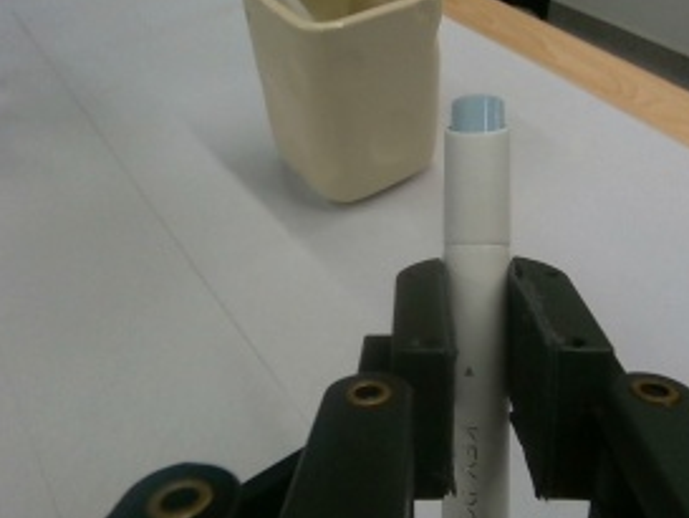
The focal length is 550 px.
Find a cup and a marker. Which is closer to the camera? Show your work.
Cup: pixel (341, 79), depth ≈ 25.0 cm
Marker: pixel (475, 213), depth ≈ 9.0 cm
Compare the depths: 9.0 < 25.0
Closer: marker
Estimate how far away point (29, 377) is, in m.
0.239
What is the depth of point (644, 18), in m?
1.601
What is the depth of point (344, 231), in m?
0.302
